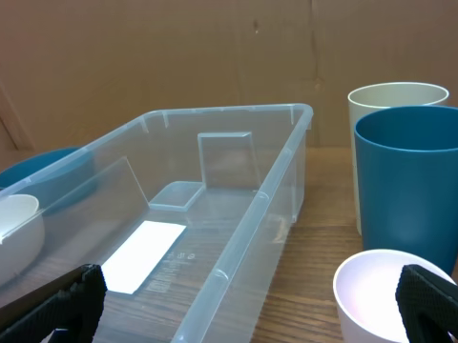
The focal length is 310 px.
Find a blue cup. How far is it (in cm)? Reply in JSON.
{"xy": [422, 143], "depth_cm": 26.8}
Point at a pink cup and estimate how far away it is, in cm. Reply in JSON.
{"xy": [366, 276], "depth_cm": 23.1}
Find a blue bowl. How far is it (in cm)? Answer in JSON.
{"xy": [56, 190], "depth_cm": 35.2}
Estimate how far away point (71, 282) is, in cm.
8.0
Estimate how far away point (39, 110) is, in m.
0.813
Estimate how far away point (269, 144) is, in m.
0.455
